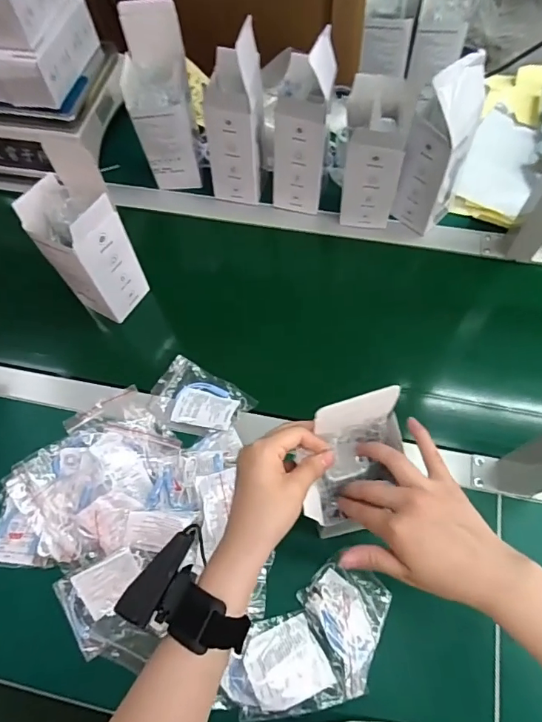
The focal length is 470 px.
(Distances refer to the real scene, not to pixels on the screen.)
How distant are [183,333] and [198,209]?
8.66 inches

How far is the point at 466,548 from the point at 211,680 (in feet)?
0.655

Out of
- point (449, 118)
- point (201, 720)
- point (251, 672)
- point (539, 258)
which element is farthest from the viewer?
point (539, 258)

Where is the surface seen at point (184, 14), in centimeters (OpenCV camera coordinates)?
(-13.6, -54.6, 74.2)

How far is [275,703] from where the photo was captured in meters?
0.458

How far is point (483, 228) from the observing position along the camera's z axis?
711mm

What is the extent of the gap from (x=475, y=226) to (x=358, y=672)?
615mm

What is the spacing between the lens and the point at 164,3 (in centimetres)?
57.2

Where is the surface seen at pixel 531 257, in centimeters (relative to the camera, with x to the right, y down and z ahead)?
(37.5, -14.9, 68.0)

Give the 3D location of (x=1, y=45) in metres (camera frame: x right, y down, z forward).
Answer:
(-0.367, -0.431, 0.643)

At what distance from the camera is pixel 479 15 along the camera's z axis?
4.226 ft

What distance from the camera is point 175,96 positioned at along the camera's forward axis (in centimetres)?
62.8

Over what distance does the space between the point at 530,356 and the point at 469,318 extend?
237 mm

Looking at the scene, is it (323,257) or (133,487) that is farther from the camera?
(323,257)

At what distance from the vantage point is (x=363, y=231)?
0.747m

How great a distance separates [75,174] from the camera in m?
0.531

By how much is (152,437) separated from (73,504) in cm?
11.2

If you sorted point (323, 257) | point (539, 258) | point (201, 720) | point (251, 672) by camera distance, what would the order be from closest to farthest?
point (201, 720)
point (251, 672)
point (539, 258)
point (323, 257)

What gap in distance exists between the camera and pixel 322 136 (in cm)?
61.4

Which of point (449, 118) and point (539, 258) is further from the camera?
point (539, 258)

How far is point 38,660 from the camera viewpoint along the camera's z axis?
90.7 centimetres

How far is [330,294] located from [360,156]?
26.7 centimetres
